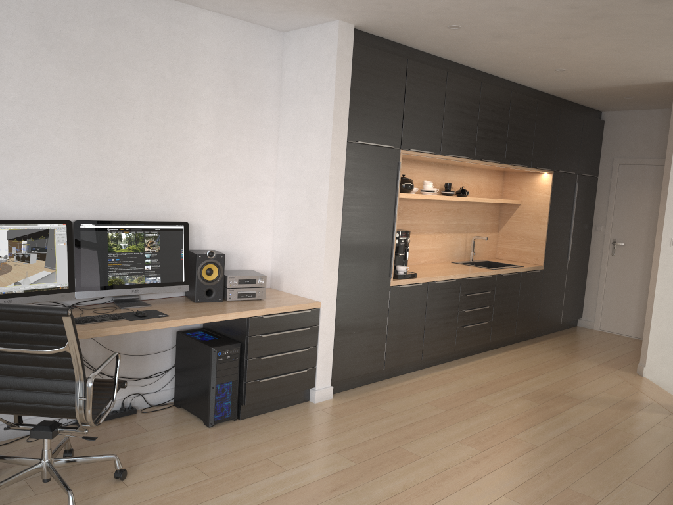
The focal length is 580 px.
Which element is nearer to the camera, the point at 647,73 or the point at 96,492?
the point at 96,492

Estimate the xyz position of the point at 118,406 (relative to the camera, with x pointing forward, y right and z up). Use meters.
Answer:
(3.83, -1.43, -1.01)

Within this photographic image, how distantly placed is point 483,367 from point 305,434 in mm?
2301

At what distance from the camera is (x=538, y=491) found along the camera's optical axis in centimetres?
318

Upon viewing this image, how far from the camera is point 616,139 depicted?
23.2 feet

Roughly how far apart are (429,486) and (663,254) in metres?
3.50

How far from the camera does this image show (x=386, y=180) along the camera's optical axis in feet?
14.8

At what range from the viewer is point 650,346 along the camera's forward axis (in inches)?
213

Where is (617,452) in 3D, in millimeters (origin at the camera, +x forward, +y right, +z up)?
(3742, 1804, -1285)

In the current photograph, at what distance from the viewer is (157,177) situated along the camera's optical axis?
383cm

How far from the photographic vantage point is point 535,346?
20.6 feet

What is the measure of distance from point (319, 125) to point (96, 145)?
148 cm

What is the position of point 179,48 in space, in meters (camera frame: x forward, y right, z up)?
(3.82, -1.03, 1.33)

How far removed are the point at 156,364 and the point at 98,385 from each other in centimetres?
97

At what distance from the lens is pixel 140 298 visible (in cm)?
385

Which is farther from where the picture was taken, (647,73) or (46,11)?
(647,73)

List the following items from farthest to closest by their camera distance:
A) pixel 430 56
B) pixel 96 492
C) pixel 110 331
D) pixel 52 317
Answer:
pixel 430 56 → pixel 110 331 → pixel 96 492 → pixel 52 317

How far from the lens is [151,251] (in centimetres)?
370

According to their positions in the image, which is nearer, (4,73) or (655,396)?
(4,73)

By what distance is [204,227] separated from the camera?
13.5ft

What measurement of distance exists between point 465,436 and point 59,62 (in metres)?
3.38

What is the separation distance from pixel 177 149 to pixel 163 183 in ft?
0.80

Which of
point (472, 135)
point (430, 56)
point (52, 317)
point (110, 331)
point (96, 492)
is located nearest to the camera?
point (52, 317)
